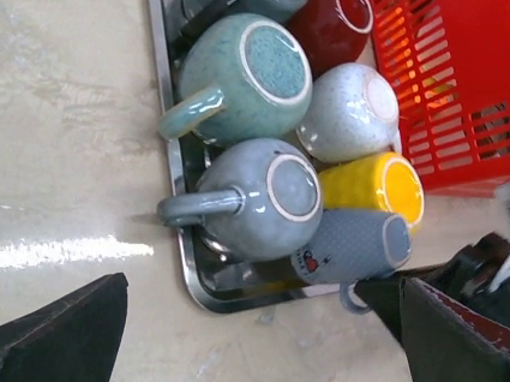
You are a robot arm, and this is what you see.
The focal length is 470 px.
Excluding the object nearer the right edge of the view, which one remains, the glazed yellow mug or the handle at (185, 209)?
the handle
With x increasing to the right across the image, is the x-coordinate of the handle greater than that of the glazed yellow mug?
no
